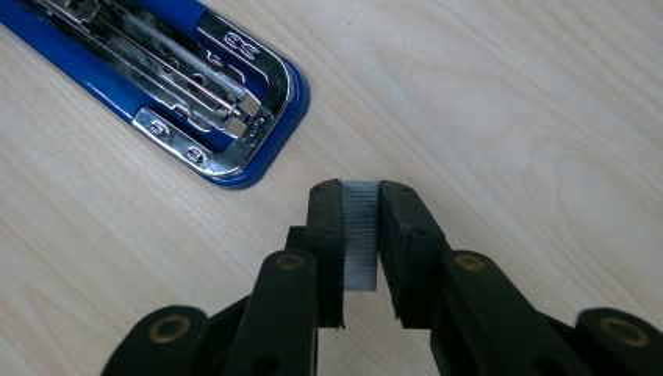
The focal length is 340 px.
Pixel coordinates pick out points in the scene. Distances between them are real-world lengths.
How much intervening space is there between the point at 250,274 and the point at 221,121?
6.4 centimetres

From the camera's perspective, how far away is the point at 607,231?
0.137 metres

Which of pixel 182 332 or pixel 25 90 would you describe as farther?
pixel 25 90

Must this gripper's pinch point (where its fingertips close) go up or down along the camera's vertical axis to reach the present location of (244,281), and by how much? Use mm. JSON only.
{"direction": "down", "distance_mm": 32}

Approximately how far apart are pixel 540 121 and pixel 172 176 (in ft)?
0.505

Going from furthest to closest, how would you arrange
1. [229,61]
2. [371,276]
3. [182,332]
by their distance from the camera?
1. [229,61]
2. [371,276]
3. [182,332]

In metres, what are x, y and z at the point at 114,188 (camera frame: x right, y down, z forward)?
(-0.092, 0.000, 0.144)

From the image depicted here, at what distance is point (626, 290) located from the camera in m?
0.136

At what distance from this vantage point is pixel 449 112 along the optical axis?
140 mm

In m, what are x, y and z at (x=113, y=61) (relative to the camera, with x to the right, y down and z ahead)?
(-0.078, -0.045, 0.122)

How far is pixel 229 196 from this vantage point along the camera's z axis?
0.466 ft

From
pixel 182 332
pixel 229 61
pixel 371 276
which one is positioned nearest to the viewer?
pixel 182 332

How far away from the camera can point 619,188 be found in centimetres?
13.7

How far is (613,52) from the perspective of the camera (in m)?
0.138

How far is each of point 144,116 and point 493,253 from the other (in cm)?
14.7

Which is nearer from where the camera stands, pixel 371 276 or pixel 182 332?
pixel 182 332

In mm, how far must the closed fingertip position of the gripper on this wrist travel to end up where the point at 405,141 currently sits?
43

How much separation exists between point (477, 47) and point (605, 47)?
52 mm

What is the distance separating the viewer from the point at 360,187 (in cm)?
10.3

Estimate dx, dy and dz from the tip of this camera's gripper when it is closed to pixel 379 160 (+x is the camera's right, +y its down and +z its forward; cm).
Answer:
(1.1, -1.8, 2.8)

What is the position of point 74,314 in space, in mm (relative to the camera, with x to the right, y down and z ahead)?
(-110, 54, 145)

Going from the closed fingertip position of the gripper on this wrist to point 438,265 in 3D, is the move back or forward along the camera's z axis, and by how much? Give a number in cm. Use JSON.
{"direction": "back", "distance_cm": 3.9}

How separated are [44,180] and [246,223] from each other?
9.0 cm

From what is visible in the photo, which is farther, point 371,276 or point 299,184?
point 299,184

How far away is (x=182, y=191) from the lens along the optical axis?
143 mm

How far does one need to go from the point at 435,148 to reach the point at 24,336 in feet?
0.631

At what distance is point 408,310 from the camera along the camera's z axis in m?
0.077
